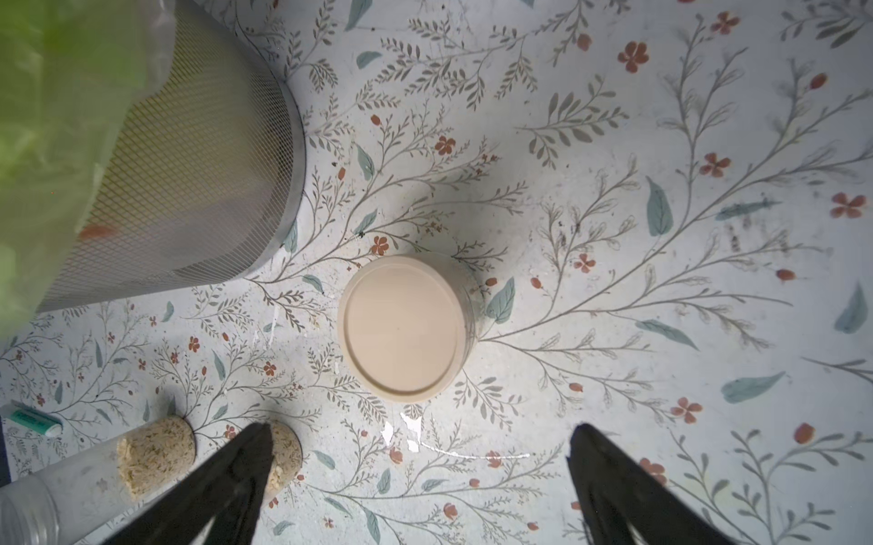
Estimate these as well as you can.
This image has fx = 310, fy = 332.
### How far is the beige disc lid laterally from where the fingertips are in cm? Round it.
1 centimeter to the left

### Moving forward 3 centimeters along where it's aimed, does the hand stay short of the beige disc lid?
yes

